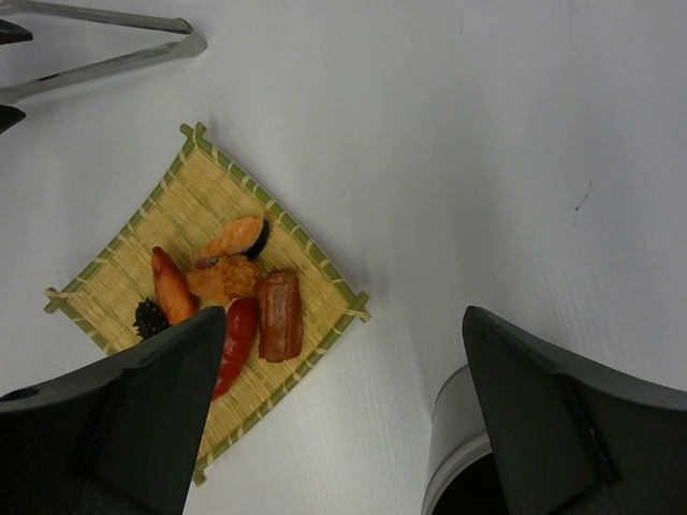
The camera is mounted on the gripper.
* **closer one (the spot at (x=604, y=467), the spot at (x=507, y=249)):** spot at (x=604, y=467)
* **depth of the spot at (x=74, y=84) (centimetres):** 40.9
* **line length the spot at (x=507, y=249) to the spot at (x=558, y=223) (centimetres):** 4.0
